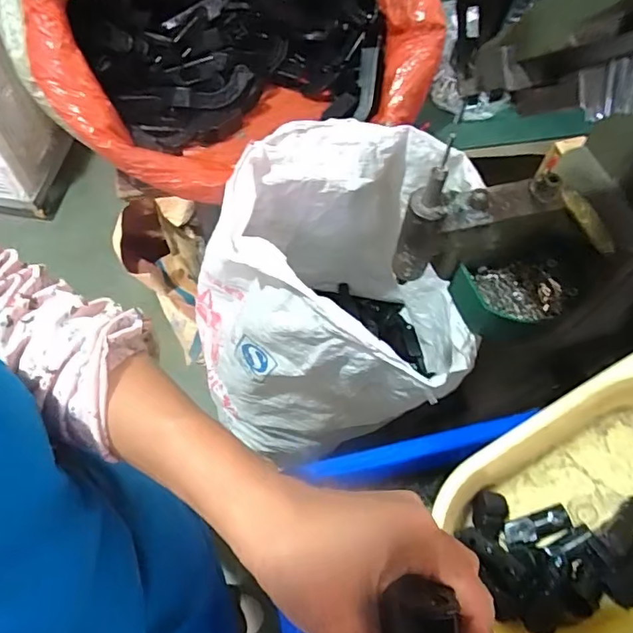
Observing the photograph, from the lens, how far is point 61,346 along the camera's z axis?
0.898 feet

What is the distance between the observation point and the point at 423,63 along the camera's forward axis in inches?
24.58

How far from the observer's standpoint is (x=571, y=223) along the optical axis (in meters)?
0.499

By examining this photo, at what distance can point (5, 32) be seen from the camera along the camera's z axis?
2.059 ft

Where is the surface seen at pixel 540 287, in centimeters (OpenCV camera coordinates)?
(23.8, -3.1, 53.7)

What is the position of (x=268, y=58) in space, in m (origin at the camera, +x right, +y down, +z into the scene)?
(-0.069, -0.367, 0.722)

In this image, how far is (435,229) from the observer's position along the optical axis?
46.9cm

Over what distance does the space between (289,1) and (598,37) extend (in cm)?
59.7

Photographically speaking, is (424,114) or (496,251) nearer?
(496,251)

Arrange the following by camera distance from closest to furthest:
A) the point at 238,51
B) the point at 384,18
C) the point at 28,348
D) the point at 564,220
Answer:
the point at 28,348, the point at 564,220, the point at 384,18, the point at 238,51

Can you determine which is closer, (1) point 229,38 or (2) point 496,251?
(2) point 496,251

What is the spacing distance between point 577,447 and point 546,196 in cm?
22.9

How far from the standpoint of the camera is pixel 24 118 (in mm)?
1282

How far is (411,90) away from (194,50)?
294 millimetres

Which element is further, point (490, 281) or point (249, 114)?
point (249, 114)

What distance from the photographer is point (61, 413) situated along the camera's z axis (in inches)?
10.77

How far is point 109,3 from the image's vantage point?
61.4 centimetres

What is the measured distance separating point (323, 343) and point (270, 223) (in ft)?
0.839

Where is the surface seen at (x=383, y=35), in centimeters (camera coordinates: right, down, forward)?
(8.8, -36.8, 66.3)

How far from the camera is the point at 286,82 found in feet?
2.464

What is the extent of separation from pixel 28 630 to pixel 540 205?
19.13 inches

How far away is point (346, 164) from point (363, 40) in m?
0.185

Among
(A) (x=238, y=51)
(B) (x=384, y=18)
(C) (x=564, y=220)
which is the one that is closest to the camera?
(C) (x=564, y=220)
